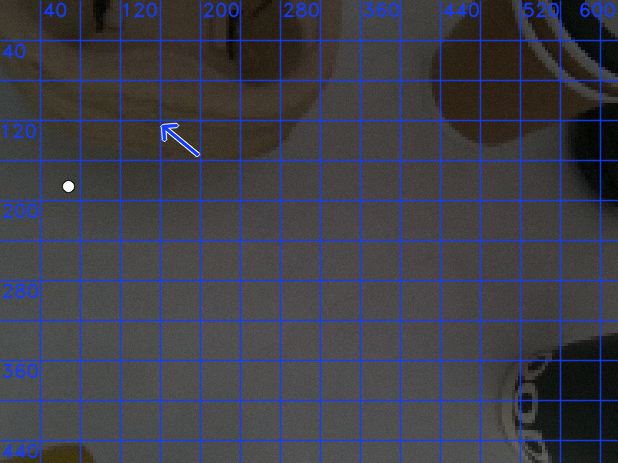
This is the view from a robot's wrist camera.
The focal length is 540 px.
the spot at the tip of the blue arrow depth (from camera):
18 cm
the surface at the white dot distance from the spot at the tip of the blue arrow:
8 cm
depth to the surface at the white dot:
23 cm
